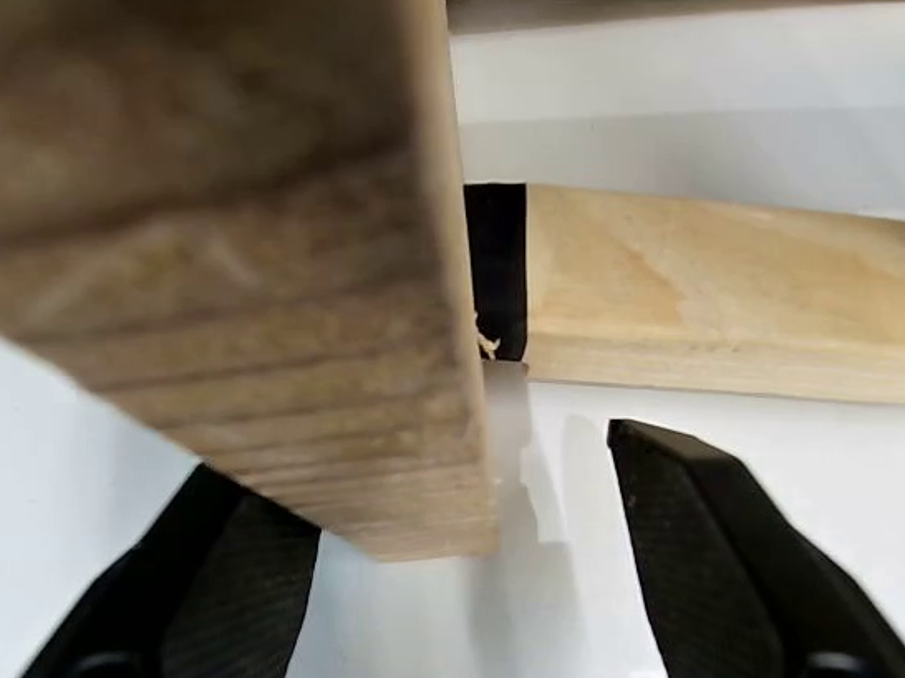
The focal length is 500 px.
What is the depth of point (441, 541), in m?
0.098
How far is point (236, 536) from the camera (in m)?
0.062
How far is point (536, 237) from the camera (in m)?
0.112
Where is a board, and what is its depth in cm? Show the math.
Location: (653, 292)
Endpoints: (772, 394), (784, 210)
Apparent span = sqrt((784 - 772)**2 + (394 - 210)**2) = 184 px
Actual span ~ 4.3 cm
Distance from the camera = focal length * actual span / apparent span = 500 * 4.3 / 184 = 11.7 cm
